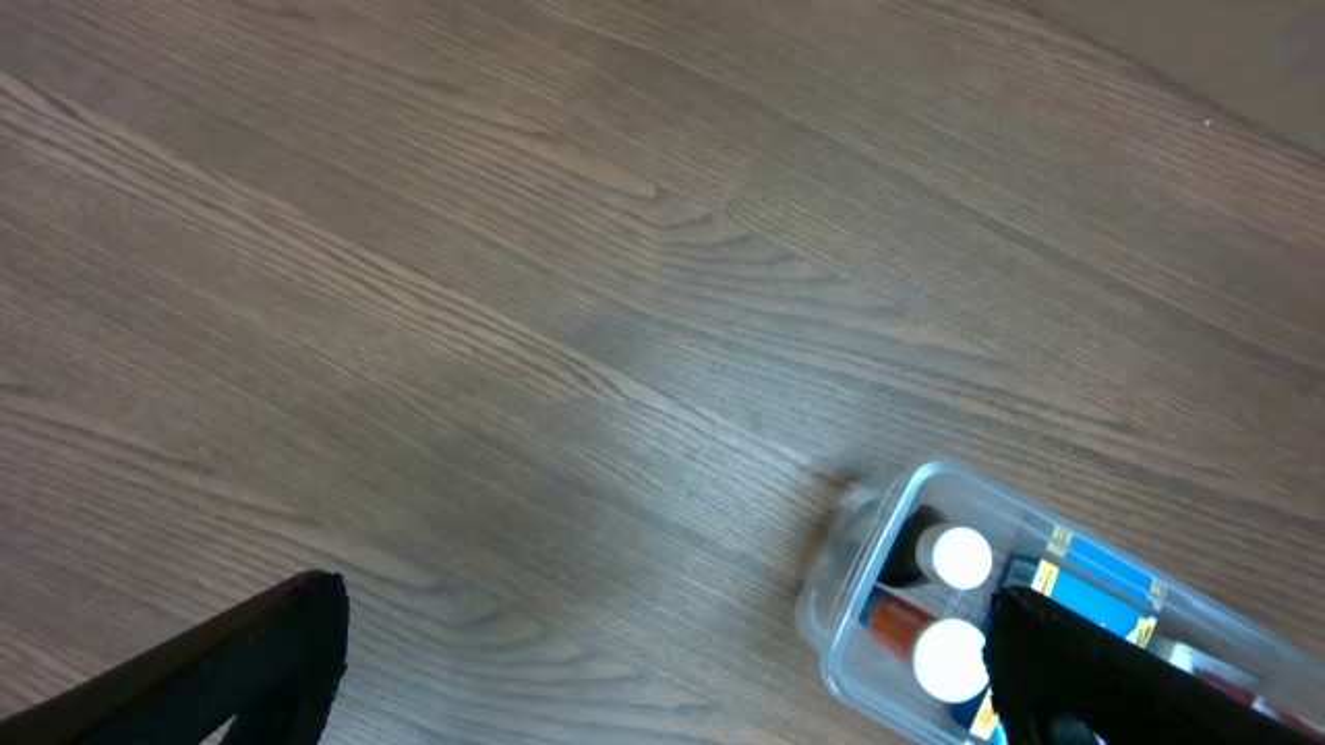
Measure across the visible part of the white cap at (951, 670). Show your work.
Real size: about 3.5 cm
Endpoints: (951, 619), (951, 702)
Size in pixels = 702 - 619 = 83 px
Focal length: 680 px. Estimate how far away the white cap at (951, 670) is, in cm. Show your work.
Distance = focal length * real size / size in pixels = 680 * 3.5 / 83 = 28.7 cm
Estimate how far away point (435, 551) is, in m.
0.404
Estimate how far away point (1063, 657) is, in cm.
7.8
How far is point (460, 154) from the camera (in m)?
0.436
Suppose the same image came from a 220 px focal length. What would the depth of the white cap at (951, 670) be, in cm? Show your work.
Distance = focal length * real size / size in pixels = 220 * 3.5 / 83 = 9.3 cm
